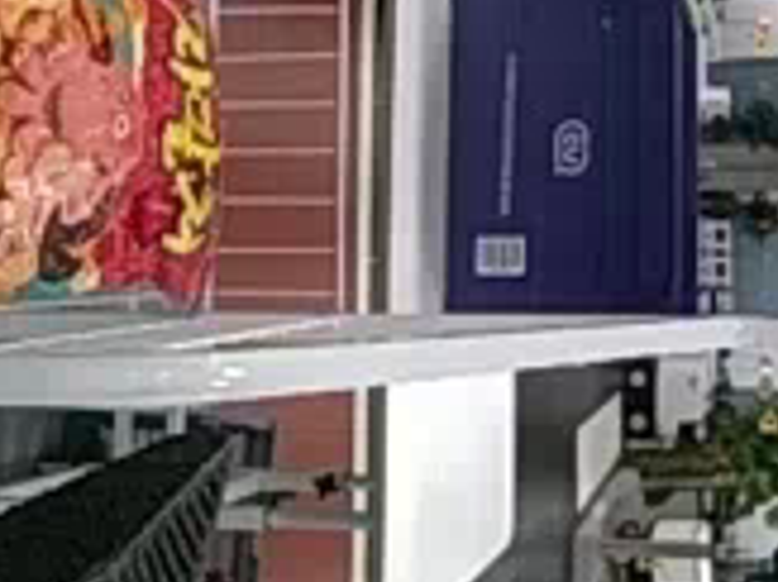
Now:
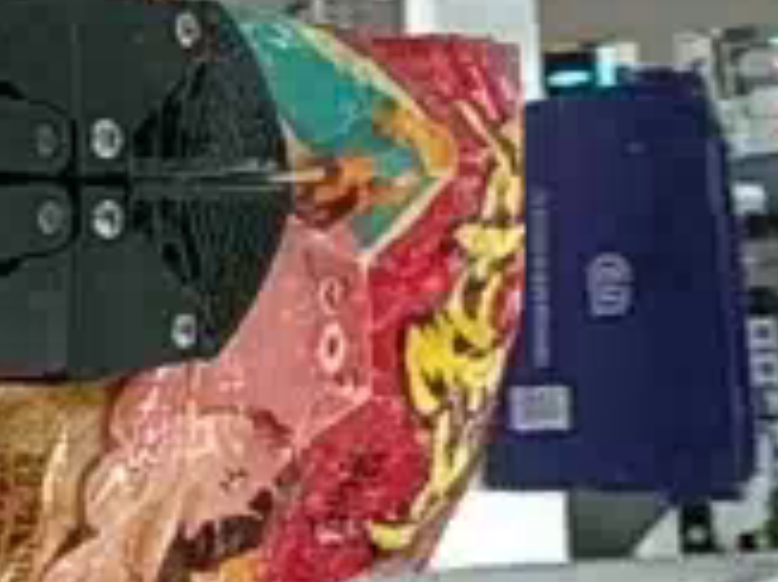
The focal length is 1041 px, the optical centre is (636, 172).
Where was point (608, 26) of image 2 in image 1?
out of view
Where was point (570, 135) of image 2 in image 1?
[542, 10]
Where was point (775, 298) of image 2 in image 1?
[734, 202]
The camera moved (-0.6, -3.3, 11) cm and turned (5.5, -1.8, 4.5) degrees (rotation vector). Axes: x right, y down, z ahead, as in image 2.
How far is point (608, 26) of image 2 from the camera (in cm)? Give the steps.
In image 1: out of view, so can't triangulate
Depth ≈ 282.5 cm
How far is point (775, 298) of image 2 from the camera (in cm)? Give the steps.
In image 1: (734, 202)
Lens distortion: small
Without the rotation = (734, 202) rotated by (-5.5, 1.8, -4.5) degrees = (774, 294)
Disparity in y = 294 - 298 = -4 px, too small to triangulate
Depth ≈ 775.3 cm
